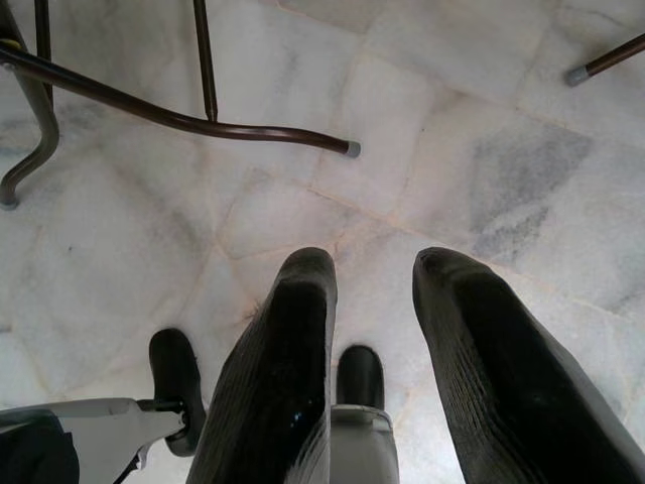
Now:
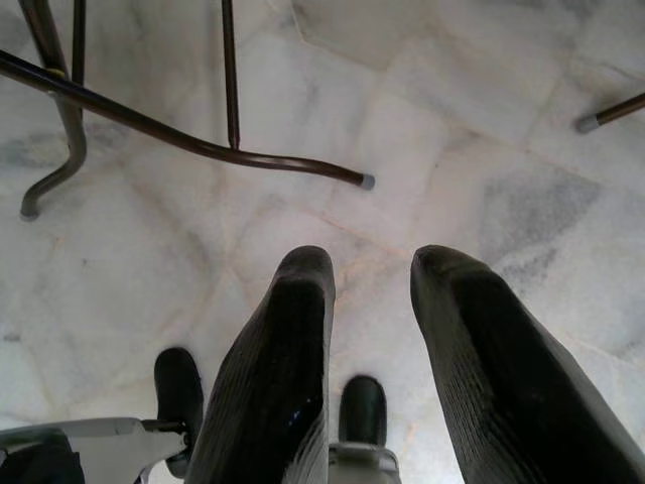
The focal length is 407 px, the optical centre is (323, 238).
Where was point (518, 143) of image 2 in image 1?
[506, 101]
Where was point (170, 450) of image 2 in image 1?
[169, 429]
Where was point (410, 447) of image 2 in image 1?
[408, 412]
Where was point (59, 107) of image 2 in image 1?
[20, 82]
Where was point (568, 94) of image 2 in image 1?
[557, 46]
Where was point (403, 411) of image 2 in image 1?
[400, 378]
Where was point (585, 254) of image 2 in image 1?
[577, 211]
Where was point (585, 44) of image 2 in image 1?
out of view
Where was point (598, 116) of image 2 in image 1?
[587, 67]
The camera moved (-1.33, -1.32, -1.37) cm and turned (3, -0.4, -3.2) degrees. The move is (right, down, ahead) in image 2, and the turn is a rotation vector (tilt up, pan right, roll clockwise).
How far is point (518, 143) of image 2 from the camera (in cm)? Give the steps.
In image 1: (506, 101)
Lens distortion: small
With the camera's turn undone = (506, 101) rotated by (-3, 0.4, 3.2) degrees = (513, 134)
Disparity in y = 134 − 143 = -9 px, too small to triangulate
Depth by eye ≈ 70.8 cm
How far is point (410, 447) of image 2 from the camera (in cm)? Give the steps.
In image 1: (408, 412)
Lens distortion: small
With the camera's turn undone = (408, 412) rotated by (-3, 0.4, 3.2) degrees = (402, 443)
Disparity in x = 402 − 410 = -8 px, too small to triangulate
Depth by eye ≈ 61.6 cm
